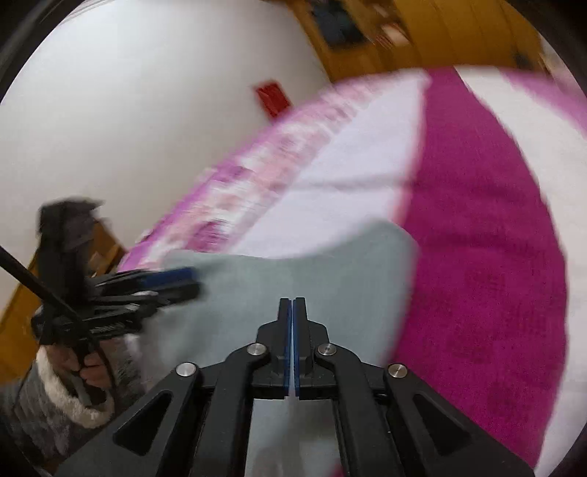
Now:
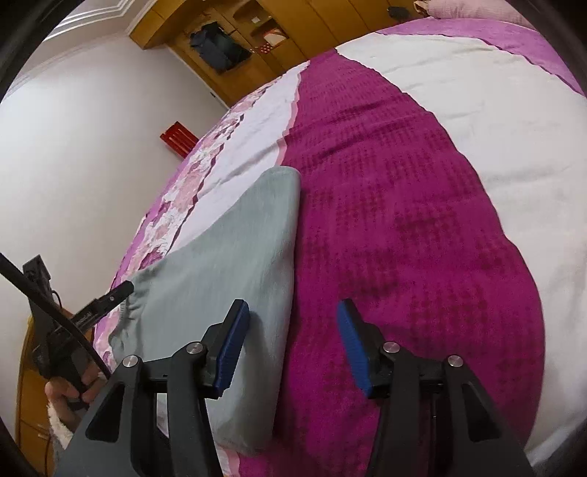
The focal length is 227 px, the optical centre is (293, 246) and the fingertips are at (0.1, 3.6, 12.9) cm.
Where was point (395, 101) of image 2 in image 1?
[536, 205]
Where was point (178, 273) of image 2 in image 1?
[245, 291]
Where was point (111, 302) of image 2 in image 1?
[154, 296]
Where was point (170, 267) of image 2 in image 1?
[234, 278]
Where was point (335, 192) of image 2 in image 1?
[455, 309]
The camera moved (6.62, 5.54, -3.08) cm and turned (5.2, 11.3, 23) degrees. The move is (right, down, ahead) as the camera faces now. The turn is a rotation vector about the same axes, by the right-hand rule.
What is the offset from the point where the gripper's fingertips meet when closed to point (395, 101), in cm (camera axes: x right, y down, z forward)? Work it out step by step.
Same point in image 1: (536, 205)
Lens distortion: too large to triangulate
Depth by eye ≈ 20.7 cm
Right of the camera ≈ 12.1 cm
Down from the camera ≈ -17.2 cm
From the fingertips = (right, down, depth) − fingertips = (12.1, -17.2, 20.7) − (0.1, 3.6, 12.9) = (12.0, -20.8, 7.8) cm
Between the fingers? no
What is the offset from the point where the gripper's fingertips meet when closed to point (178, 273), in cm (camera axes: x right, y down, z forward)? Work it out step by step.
Same point in image 1: (245, 291)
Lens distortion: large, but it has little effect on this depth
Corrected for the turn = (245, 291) rotated by (-5.2, -11.3, -23) degrees = (223, 342)
Parallax in y = 342 − 273 = 69 px
Pixels from centre = 342 − 246 = 96 px
Depth = (focal length × move down − pixels from centre × move ahead) / parallax = (227 × 5.54 − 96 × (-3.08)) / 69 = (1257.58 − (-295.68)) / 69 = 1553.26 / 69 = 22.5 cm
Right of the camera ≈ -12.6 cm
Down from the camera ≈ 3.0 cm
From the fingertips = (right, down, depth) − fingertips = (-12.6, 3.0, 22.5) − (0.1, 3.6, 12.9) = (-12.7, -0.6, 9.6) cm
Between the fingers? no
